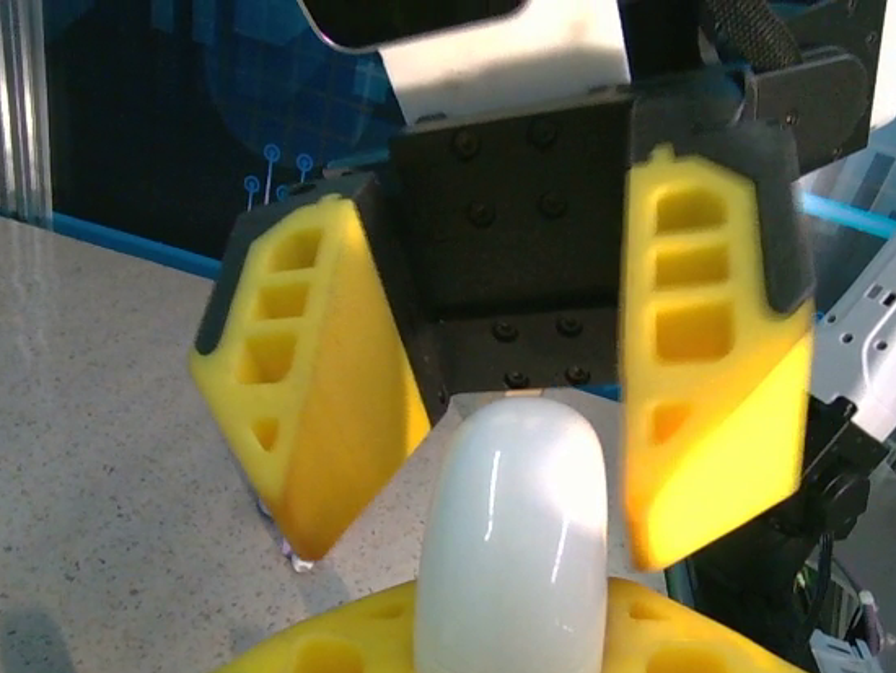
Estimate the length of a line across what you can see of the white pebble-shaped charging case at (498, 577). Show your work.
Real span ≈ 1.9 cm
Edge pixels: (419, 572), (606, 584)
Span in pixels = √((606 - 419)² + (584 - 572)²) = 187 px
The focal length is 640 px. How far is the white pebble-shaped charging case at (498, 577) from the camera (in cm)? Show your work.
Distance from the camera = focal length · real span / span in pixels = 640 · 1.9 / 187 = 6.5 cm
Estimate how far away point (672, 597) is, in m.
0.419
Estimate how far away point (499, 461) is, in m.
0.067
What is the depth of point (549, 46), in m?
0.134
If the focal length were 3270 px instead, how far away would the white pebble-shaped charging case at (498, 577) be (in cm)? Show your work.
Distance from the camera = focal length · real span / span in pixels = 3270 · 1.9 / 187 = 33.2 cm
